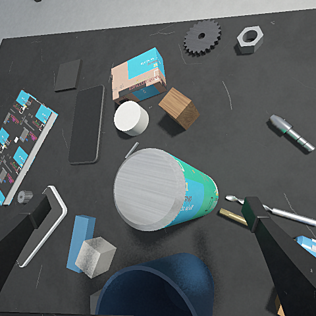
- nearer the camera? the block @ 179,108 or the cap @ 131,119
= block
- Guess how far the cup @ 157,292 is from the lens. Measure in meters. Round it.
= 0.22
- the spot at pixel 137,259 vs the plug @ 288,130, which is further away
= spot at pixel 137,259
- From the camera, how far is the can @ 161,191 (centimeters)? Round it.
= 11
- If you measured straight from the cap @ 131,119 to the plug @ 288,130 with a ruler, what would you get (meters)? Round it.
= 0.19
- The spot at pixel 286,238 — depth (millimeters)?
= 79
